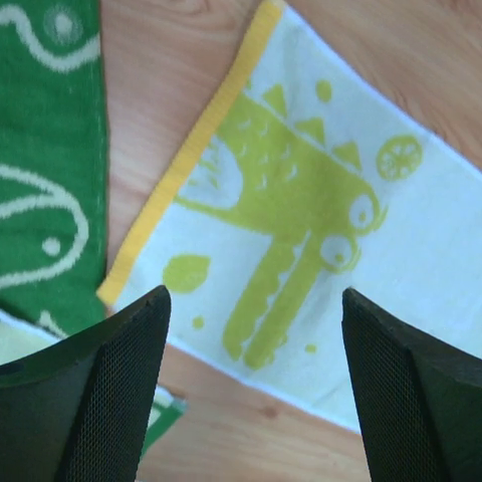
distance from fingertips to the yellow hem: 18.2 centimeters.
